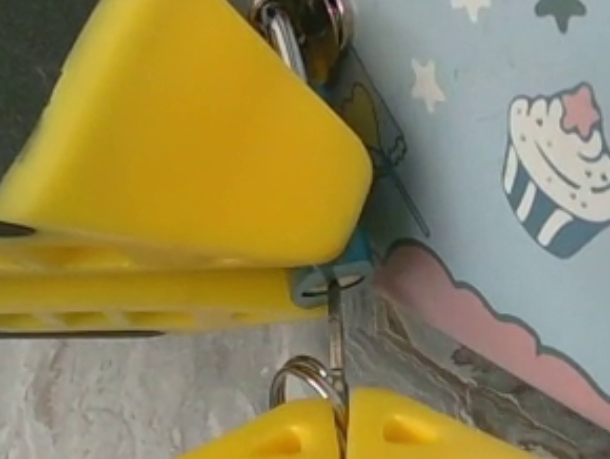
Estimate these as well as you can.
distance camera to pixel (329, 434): 8.4 centimeters
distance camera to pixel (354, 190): 9.7 centimeters
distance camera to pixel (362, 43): 10.9 centimeters
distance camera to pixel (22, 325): 13.1 centimeters
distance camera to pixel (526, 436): 19.5 centimeters
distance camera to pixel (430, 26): 9.7 centimeters
